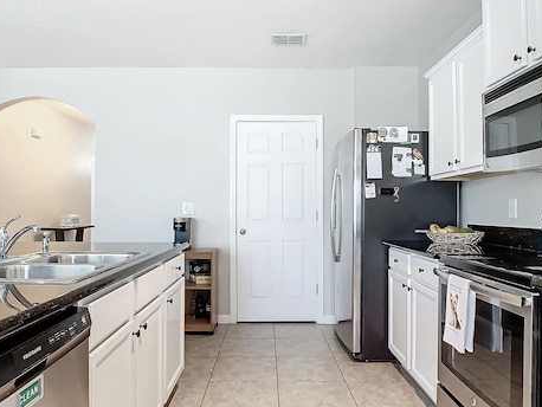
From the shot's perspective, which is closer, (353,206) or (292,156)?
(353,206)

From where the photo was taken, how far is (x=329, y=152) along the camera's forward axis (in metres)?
4.31

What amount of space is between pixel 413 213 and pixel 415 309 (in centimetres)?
85

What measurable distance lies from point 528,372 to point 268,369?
1932mm

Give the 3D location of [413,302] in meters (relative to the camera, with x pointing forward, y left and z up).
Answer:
(2.58, -0.88, -0.61)

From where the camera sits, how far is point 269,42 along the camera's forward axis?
12.0ft

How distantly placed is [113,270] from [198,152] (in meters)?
2.87

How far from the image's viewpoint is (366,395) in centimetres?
257

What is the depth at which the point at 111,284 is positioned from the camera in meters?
1.50

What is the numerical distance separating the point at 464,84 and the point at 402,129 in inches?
25.4

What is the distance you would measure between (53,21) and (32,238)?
10.8 feet

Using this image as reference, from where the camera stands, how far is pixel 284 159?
4.33 metres

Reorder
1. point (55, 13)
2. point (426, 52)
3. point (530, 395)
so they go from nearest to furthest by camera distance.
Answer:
1. point (530, 395)
2. point (55, 13)
3. point (426, 52)

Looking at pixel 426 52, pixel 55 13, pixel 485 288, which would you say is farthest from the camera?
pixel 426 52

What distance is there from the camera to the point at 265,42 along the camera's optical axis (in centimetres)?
365

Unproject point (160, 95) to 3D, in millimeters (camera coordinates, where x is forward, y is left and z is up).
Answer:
(4333, 1122, 1096)

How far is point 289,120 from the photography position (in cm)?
432

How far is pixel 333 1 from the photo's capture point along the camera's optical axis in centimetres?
296

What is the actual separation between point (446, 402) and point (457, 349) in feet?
1.18

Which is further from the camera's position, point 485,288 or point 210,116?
point 210,116

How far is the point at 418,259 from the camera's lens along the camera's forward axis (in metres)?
2.50

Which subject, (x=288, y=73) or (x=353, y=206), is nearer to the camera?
(x=353, y=206)

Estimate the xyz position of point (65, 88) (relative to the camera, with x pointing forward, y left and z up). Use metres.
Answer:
(4.33, 2.08, 1.17)
